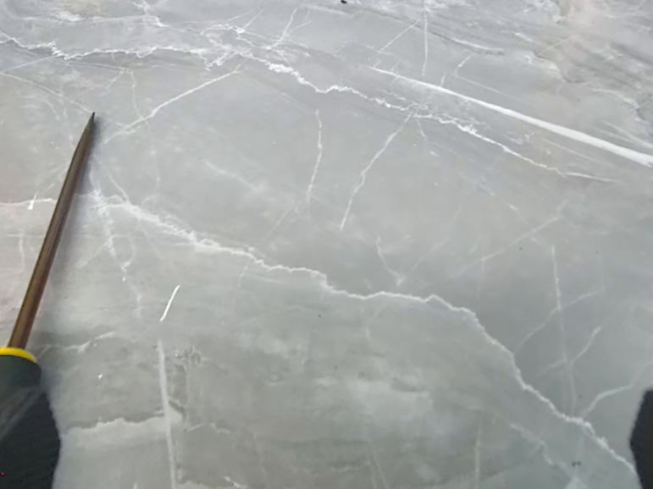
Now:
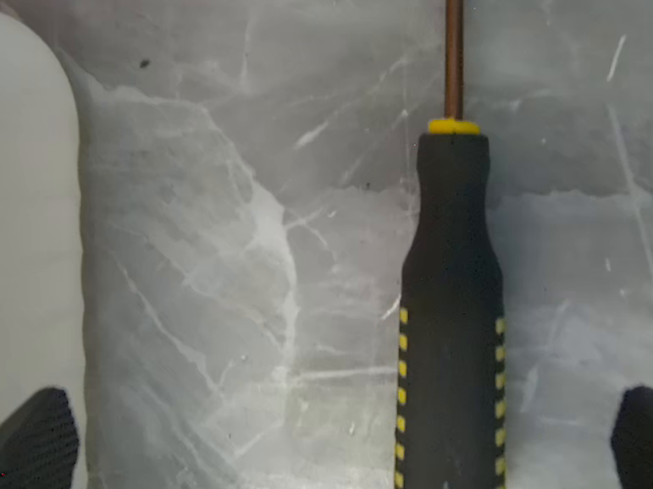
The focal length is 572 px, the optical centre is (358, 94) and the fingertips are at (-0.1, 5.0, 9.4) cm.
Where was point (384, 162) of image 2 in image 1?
out of view
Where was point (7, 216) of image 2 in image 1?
out of view
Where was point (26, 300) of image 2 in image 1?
out of view
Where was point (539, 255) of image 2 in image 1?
out of view
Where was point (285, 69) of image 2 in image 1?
out of view
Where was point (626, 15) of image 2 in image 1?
[181, 271]
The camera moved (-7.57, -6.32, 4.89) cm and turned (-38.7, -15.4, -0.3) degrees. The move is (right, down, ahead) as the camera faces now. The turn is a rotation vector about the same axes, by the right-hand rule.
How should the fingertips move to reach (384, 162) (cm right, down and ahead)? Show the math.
Same point in image 1: out of view, so can't triangulate
Depth ≈ 16.1 cm
Right of the camera = (x − centre x) × depth / focal length = (384 − 358) × 16.1 / 572 = 0.7 cm
Down from the camera = (y − centre y) × depth / focal length = (162 − 94) × 16.1 / 572 = 1.9 cm
Offset = (right, down, depth) − fingertips = (0.7, 1.9, 16.1) − (-0.1, 5.0, 9.4) = (0.8, -3.1, 6.7) cm
Between the fingers? no
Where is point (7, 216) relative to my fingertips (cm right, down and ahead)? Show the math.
Same point in image 1: out of view, so can't triangulate
Depth ≈ 14.1 cm
Right of the camera ≈ -8.7 cm
Down from the camera ≈ 2.8 cm
Offset = (right, down, depth) − fingertips = (-8.7, 2.8, 14.1) − (-0.1, 5.0, 9.4) = (-8.6, -2.2, 4.7) cm
Between the fingers? no
